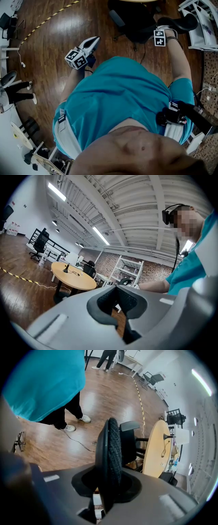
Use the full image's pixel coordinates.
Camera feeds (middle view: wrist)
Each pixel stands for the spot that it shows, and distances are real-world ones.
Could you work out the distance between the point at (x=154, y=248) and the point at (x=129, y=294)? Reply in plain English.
Somewhere around 3459mm.

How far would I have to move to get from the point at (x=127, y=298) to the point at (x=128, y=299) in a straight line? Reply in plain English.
It's about 2mm.

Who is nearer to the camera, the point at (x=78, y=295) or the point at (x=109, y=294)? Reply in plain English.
The point at (x=78, y=295), by the look of it.

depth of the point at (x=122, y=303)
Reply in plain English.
The depth is 77mm.

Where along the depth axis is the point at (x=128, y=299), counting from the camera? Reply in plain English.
I'd estimate 67mm.

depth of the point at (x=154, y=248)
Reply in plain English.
2320mm or so.

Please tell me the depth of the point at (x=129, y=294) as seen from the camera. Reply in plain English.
The camera is 67mm from the point at (x=129, y=294).

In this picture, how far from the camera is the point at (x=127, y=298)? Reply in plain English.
Close to 69mm.

